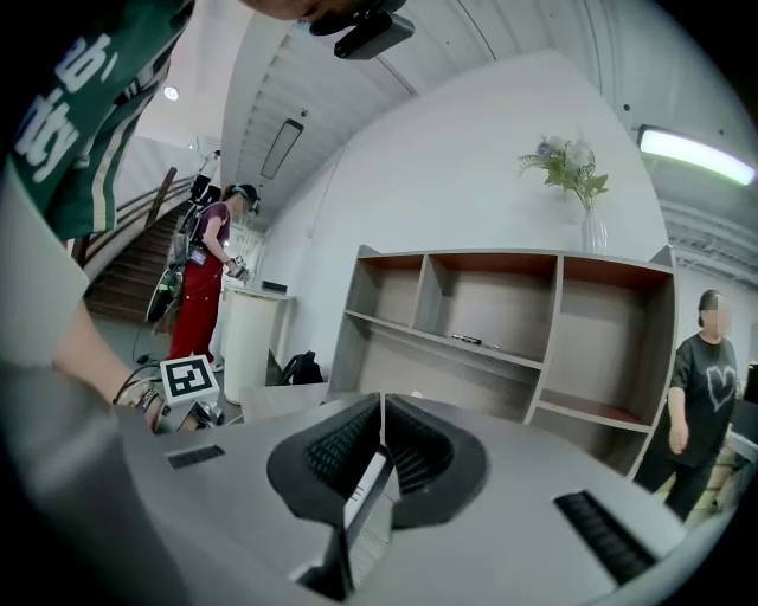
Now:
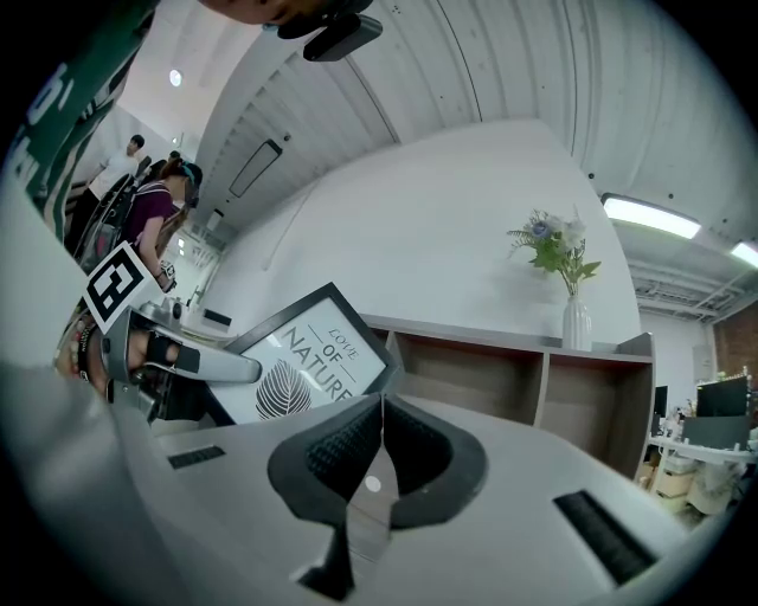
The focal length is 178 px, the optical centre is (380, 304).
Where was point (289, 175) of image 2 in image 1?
[315, 148]
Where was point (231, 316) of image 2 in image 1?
[286, 284]
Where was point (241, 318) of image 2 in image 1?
[294, 284]
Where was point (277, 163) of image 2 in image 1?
[301, 140]
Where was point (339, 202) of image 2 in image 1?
[367, 163]
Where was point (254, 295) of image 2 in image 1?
[304, 259]
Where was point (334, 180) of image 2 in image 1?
[359, 143]
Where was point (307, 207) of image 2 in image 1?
[338, 174]
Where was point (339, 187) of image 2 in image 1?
[365, 149]
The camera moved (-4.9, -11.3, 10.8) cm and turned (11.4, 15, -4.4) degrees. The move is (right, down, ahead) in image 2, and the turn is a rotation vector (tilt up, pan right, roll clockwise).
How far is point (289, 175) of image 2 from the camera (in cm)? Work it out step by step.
In image 1: (315, 148)
Lens distortion: too large to triangulate
Estimated depth ≈ 182.4 cm
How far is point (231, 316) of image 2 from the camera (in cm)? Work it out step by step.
In image 1: (286, 284)
Lens distortion: too large to triangulate
Estimated depth ≈ 137.8 cm
